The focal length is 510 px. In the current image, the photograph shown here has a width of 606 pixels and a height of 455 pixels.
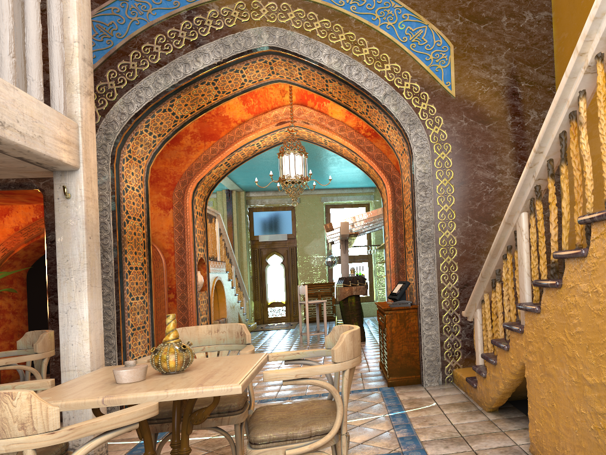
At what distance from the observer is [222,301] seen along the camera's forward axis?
12253 millimetres

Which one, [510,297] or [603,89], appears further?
[510,297]

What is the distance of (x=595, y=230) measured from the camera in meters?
2.56

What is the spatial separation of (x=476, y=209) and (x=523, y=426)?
306cm

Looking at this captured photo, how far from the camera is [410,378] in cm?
640

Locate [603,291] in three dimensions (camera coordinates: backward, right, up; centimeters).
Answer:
(-248, 162, -34)

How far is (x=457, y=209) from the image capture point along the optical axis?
649 cm

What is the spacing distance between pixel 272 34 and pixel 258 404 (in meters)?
4.53

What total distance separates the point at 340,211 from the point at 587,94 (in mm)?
14866

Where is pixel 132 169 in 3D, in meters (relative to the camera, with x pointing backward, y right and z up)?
(-7.36, -2.14, 0.73)

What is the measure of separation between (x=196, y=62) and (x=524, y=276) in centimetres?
483

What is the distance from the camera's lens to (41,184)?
6846 millimetres

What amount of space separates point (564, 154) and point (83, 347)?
3921 millimetres

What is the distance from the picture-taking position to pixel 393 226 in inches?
379

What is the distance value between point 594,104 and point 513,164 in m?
1.30

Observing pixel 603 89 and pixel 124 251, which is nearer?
pixel 603 89

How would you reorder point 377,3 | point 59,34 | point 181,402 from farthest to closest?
point 377,3, point 59,34, point 181,402

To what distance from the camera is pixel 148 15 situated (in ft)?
22.8

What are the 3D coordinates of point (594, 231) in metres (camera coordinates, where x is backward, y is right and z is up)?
(-2.58, 1.61, -0.01)

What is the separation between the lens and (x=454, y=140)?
21.6 feet

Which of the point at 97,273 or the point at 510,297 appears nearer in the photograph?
the point at 510,297

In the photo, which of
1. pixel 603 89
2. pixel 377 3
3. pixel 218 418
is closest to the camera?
pixel 603 89

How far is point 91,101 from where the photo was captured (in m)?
4.87
